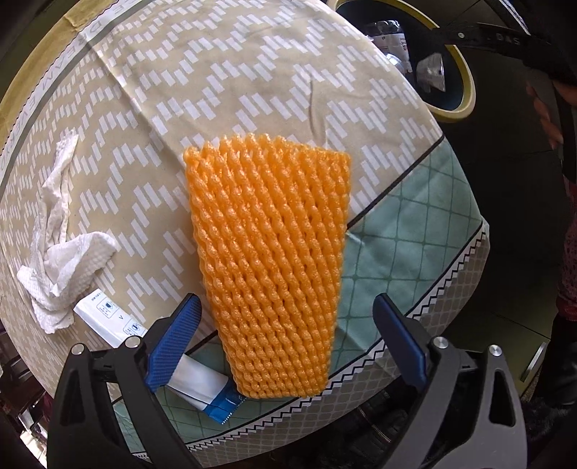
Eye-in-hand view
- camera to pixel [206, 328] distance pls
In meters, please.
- 0.117 m
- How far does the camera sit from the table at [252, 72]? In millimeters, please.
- 105 mm
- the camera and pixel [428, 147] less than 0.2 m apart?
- yep
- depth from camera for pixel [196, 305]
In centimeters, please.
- 10.6 cm
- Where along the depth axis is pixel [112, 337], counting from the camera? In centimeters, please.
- 8.3 cm
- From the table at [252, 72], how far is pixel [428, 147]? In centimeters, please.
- 12.6 cm
